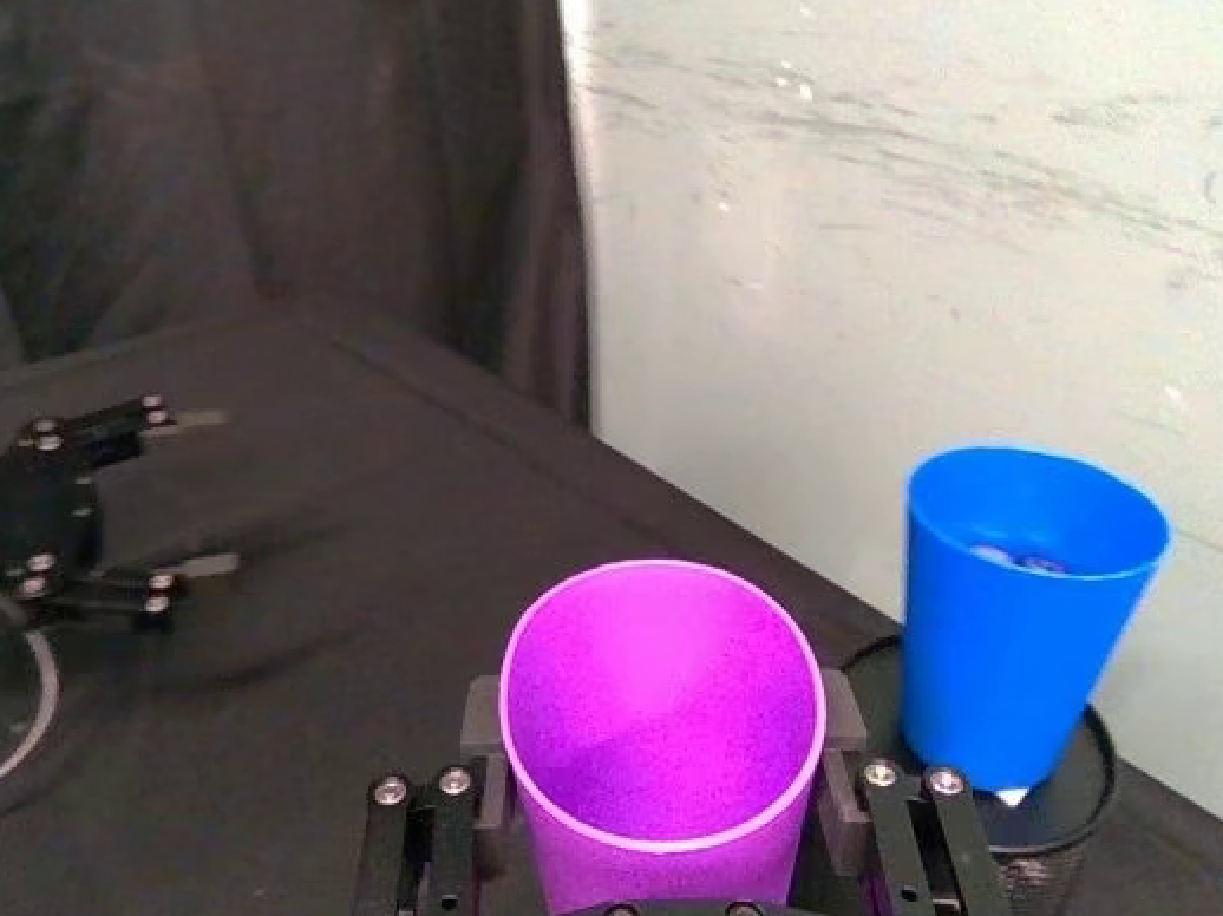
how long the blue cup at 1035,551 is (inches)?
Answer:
About 3.7in.
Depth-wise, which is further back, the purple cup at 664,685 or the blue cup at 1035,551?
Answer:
The blue cup.
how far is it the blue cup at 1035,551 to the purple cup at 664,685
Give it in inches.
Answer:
About 6.1in.
